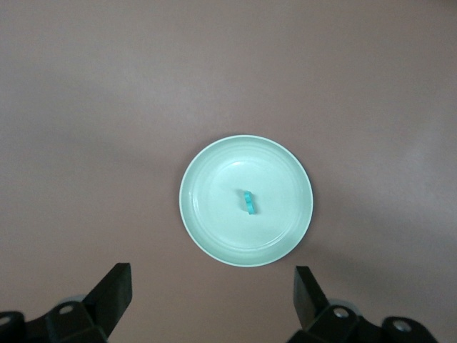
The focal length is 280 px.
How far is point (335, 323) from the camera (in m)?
0.099
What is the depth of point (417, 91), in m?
0.400
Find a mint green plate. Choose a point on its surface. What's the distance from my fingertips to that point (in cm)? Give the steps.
Where the fingertips would meet: pixel (213, 279), depth ≈ 16.4 cm
Mint green plate: pixel (237, 164), depth ≈ 43.2 cm
Ahead = object depth - fingertip depth = 43.2 - 16.4 = 26.8 cm
Right of the fingertips ≈ 2.1 cm
Down from the fingertips ≈ -7.8 cm
Straight-line distance = √(ahead² + right² + down²) = √(26.8² + 2.1² + (-7.8)²) = 28.0 cm
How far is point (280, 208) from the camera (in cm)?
42.9
